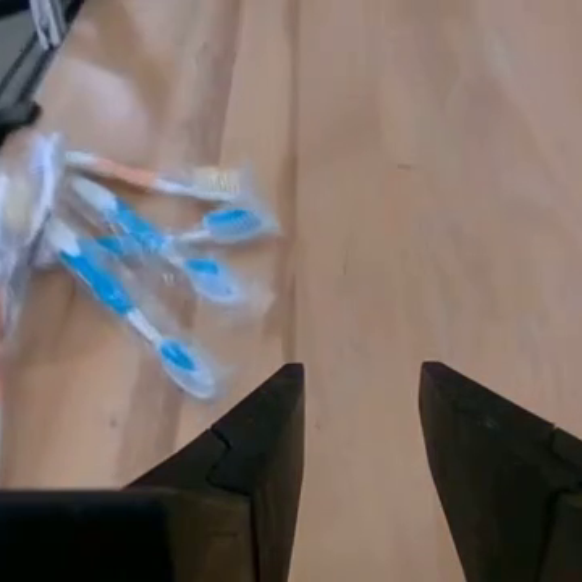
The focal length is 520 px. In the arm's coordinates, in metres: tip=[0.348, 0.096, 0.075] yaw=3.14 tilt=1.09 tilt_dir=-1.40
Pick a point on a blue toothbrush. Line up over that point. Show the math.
Blue toothbrush: at (186, 369)
Where the gripper would land: (417, 497)
Error right in the picture: about -0.087 m
Error up in the picture: about 0.059 m
Picture right, in the arm's axes = (cos(yaw), sin(yaw)) = (cos(3.14), sin(3.14)) = (-1.000, 0.002)
Picture up, in the arm's axes = (-sin(yaw), cos(yaw)) = (-0.002, -1.000)
Move = error right * picture right + error up * picture up = -0.087 * (-1.000, 0.002) + 0.059 * (-0.002, -1.000) = (0.087, -0.059) m
Target = tip + move = (0.348, 0.096) + (0.087, -0.059) = (0.435, 0.037) m
Distance to move = sqrt(0.087^2 + (-0.059)^2) = 0.105 m
Lined up to begin with (within 0.02 m)? 0.105 >= 0.02, so no
